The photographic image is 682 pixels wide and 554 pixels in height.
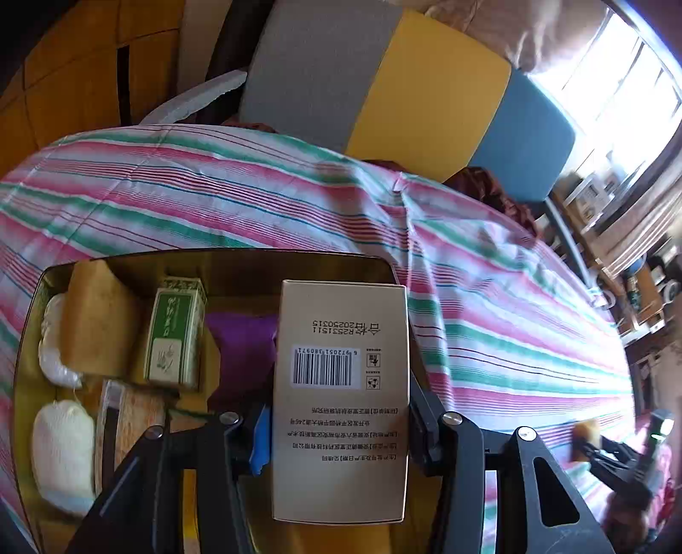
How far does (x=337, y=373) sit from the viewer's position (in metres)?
0.090

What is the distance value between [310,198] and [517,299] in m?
0.296

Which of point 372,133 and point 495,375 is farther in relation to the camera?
point 372,133

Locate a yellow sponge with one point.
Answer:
[94,320]

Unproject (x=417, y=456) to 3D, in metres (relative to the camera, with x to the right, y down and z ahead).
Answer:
(0.026, 0.052, 0.071)

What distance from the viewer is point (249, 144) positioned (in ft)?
0.909

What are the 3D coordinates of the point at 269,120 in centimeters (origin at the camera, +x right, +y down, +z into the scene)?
(-21.8, -55.2, 65.6)

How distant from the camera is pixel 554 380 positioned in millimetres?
256

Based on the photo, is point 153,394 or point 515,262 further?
point 515,262

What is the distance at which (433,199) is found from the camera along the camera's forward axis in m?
0.371

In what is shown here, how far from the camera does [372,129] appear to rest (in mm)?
658

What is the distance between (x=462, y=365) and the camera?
21.8 cm

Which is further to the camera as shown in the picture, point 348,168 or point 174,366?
point 348,168

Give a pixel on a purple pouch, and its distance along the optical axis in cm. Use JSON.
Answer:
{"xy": [243, 354], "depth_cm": 14.4}

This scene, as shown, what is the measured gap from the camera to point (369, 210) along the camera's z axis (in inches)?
10.18

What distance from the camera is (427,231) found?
294 millimetres

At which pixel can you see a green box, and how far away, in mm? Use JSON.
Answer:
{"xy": [173, 337], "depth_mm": 133}

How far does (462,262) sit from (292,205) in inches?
8.12

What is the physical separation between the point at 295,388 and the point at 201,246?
0.569ft

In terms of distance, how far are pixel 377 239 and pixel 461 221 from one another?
6.03 inches

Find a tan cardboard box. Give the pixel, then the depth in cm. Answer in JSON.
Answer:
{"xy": [341, 384], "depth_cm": 8.8}

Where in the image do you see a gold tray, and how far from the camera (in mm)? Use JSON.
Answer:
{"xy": [239, 258], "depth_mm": 155}
